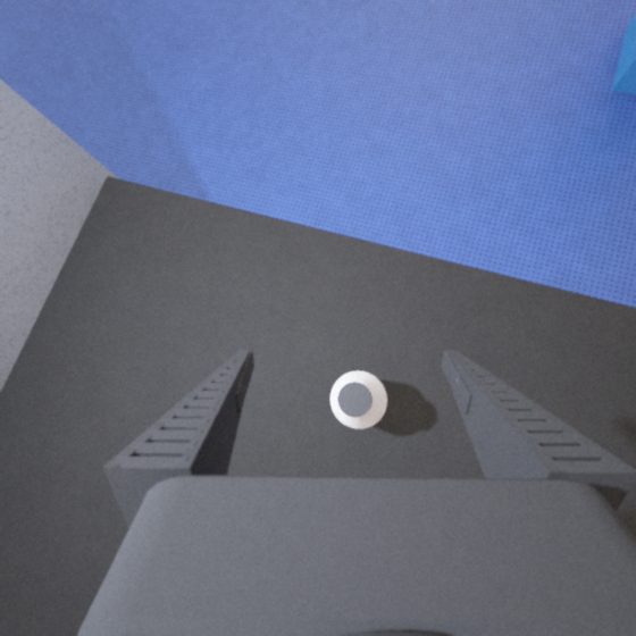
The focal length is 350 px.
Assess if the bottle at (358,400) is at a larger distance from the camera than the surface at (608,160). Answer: No.
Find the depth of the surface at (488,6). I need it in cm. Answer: Approximately 159 cm.
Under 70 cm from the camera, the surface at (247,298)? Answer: Yes.
